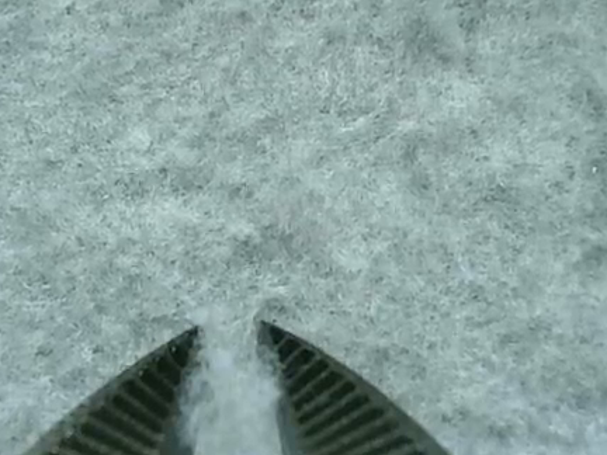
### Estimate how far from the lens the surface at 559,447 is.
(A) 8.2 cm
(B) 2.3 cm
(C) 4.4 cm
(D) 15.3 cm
D

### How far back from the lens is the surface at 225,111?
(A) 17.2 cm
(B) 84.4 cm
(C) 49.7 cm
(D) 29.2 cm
A

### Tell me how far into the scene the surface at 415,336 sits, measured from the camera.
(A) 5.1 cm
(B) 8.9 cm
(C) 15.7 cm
C

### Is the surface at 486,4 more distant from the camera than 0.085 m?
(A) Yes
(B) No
A

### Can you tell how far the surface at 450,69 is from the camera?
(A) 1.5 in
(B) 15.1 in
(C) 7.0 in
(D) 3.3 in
C

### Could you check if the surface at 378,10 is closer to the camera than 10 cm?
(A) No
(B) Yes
A

